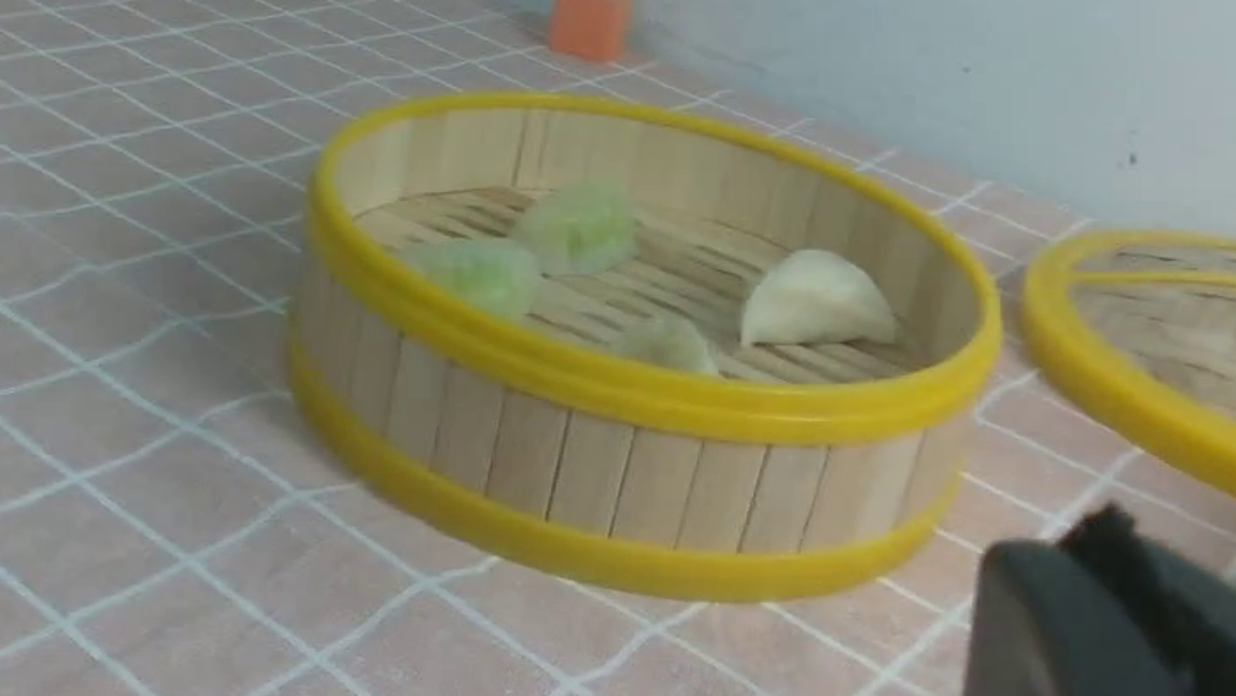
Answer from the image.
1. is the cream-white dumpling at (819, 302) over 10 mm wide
Yep
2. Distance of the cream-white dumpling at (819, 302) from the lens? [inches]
20.8
